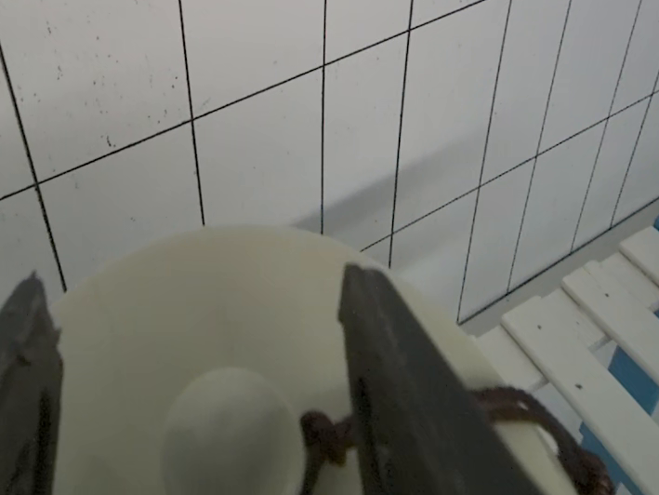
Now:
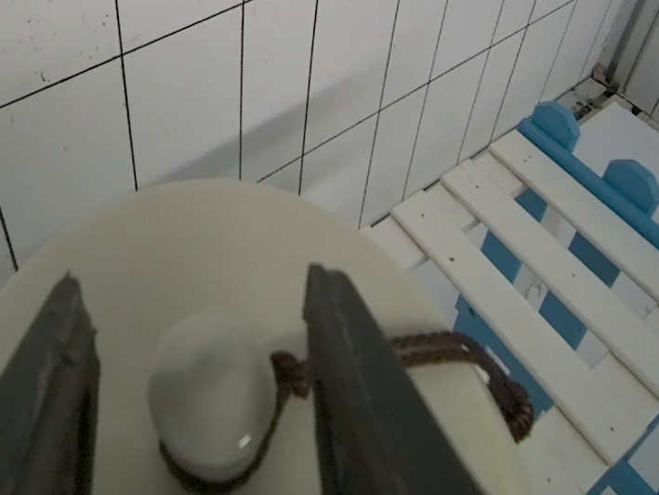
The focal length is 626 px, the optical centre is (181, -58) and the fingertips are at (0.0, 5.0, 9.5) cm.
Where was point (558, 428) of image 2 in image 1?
out of view
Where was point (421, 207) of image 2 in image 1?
[538, 316]
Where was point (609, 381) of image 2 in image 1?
out of view
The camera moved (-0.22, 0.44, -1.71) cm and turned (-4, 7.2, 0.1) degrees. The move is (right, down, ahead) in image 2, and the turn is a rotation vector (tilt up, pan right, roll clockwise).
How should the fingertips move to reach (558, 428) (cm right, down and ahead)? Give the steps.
In image 1: out of view, so can't triangulate
Depth by eye: about 20.4 cm
Right of the camera: about 12.2 cm
Down from the camera: about 14.9 cm
From the fingertips = (right, down, depth) - fingertips = (12.2, 14.9, 20.4) - (0.0, 5.0, 9.5) = (12.2, 9.9, 10.9) cm
Would closing now pinch that exact spot? no
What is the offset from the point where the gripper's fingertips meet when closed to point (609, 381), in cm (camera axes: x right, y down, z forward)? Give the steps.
In image 1: out of view, so can't triangulate
Depth by eye: about 21.5 cm
Right of the camera: about 14.7 cm
Down from the camera: about 14.1 cm
From the fingertips = (right, down, depth) - fingertips = (14.7, 14.1, 21.5) - (0.0, 5.0, 9.5) = (14.7, 9.1, 12.0) cm
Would closing now pinch that exact spot? no
